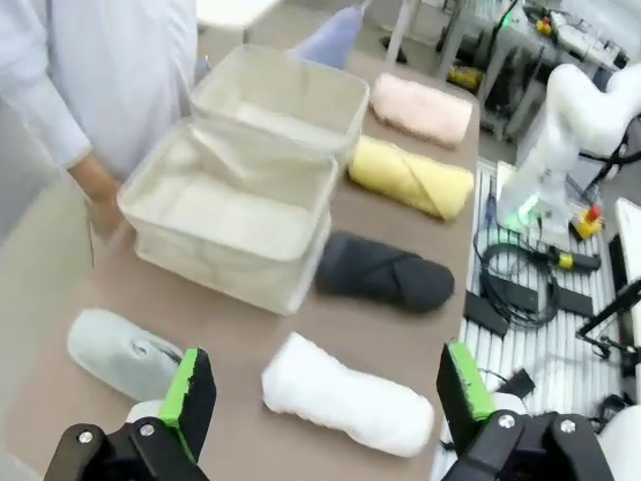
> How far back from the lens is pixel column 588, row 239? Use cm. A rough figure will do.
101 centimeters
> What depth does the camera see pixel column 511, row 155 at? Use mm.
2319 millimeters
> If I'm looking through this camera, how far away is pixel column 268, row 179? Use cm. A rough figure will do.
70 centimeters
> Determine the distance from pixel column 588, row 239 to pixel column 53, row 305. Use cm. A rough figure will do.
188 centimeters
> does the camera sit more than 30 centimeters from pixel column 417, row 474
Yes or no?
yes
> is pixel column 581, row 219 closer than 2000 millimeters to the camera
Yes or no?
yes
